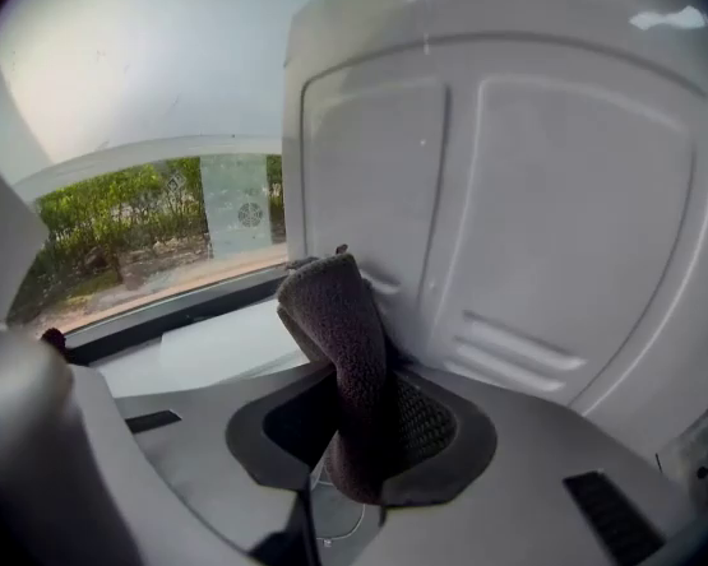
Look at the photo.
> Taking depth into account, what's the distance between the spot at pixel (420, 162) and the dark cloth at (345, 329)? Roughly is fine.
8 cm
> Taking depth into account, what's the distance between the spot at pixel (399, 179) and the spot at pixel (399, 335)? Roughly is fine.
8 cm
> Taking depth into account, what's the distance between the spot at pixel (364, 138) and the spot at pixel (185, 287)? Roughly is fine.
62 cm
> Report the depth value at the spot at pixel (375, 131). Roughly is fine.
7 cm
> Report the depth value at the dark cloth at (345, 329). Roughly is fine.
9 cm
> What distance is the spot at pixel (399, 335) from the camera at? Roughly is fine.
10 cm
